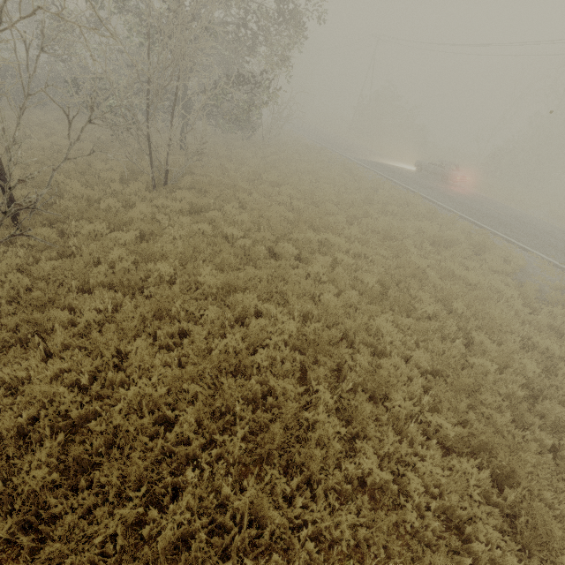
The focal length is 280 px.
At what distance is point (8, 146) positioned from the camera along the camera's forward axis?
4562 mm

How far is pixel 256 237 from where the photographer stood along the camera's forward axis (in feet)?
30.1

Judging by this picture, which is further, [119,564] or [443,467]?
[443,467]

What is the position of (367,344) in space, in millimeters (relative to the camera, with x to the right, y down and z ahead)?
(1860, 1359, 6168)

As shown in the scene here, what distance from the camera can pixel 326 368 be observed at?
5312mm

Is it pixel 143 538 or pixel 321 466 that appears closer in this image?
pixel 143 538

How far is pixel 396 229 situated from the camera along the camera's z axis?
11.3 m

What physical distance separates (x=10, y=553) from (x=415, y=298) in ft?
27.4

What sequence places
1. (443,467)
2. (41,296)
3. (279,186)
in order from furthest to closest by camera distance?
(279,186) > (41,296) > (443,467)

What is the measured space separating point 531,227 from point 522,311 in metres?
10.6

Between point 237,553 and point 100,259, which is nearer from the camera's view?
point 237,553

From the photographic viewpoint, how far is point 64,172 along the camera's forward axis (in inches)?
424

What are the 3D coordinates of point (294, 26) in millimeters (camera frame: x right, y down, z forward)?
(576, -12355, 13656)

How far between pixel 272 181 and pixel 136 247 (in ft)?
28.8

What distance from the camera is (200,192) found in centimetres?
1122

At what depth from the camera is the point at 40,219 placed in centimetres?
775

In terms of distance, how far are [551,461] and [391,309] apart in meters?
3.88

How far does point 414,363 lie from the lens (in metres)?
5.95

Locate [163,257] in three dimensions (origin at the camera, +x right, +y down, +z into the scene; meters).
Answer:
(-2.82, -0.60, 6.70)

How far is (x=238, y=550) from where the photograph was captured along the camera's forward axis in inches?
129

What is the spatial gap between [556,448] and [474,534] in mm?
2885

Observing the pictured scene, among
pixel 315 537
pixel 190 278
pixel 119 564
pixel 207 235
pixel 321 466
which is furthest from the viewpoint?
pixel 207 235

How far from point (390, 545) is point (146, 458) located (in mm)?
3236
